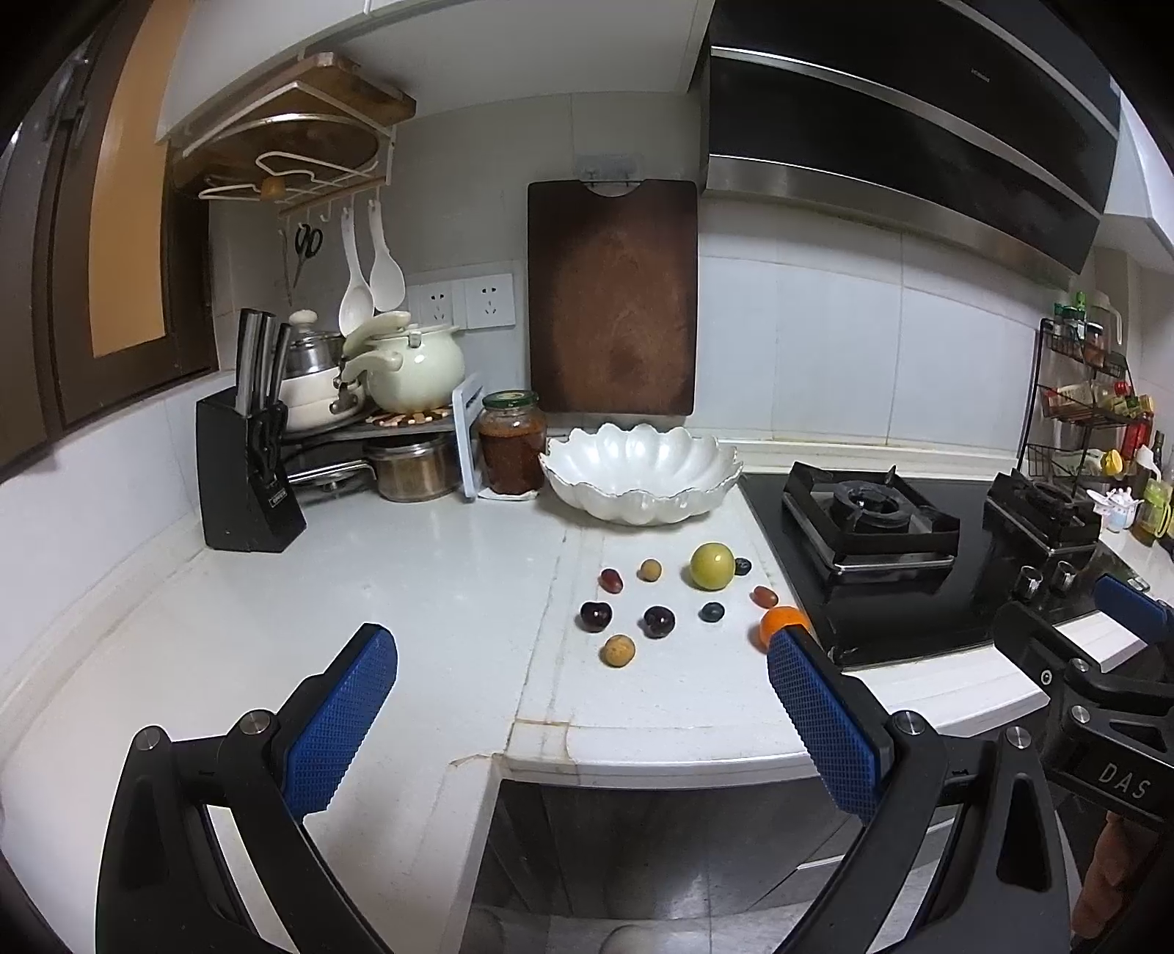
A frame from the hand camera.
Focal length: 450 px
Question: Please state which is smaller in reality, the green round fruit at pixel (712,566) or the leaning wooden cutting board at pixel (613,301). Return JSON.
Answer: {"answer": "green round fruit"}

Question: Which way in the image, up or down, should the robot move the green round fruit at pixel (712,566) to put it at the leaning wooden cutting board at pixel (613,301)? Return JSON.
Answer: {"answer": "up"}

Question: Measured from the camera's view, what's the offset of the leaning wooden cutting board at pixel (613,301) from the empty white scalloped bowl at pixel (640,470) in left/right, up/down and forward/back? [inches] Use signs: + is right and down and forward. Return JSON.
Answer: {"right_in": -1.8, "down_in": -10.3, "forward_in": -2.7}

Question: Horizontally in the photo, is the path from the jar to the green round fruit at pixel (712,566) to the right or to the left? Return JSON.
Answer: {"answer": "right"}

